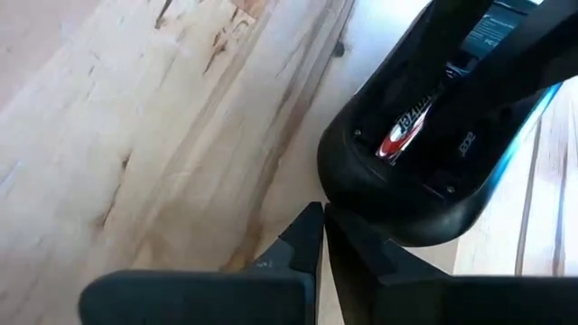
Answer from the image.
Comparing how far the spot at 517,214 and the spot at 337,87 are from the camera, the farther is the spot at 517,214.
The estimated depth of the spot at 103,14 from the camera is 9.4 cm.
In camera coordinates, the spot at 332,181 has a depth of 10.5 cm.
